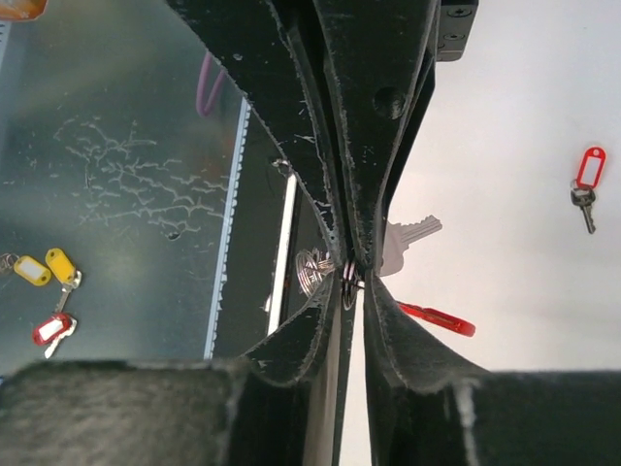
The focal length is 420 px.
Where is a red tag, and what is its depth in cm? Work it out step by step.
Pixel: (590, 170)
Endpoints: (584, 187), (598, 147)
Apparent size = √((598 − 584)² + (187 − 147)²) = 42 px
Physical size ≈ 4.6 cm
Distance = focal length × physical size ÷ apparent size = 420 × 4.6 ÷ 42 = 46.0 cm
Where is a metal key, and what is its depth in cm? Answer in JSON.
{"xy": [5, 262], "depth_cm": 49.9}
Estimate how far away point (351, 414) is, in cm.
45.1
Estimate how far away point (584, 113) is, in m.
0.478
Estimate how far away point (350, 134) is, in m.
0.103
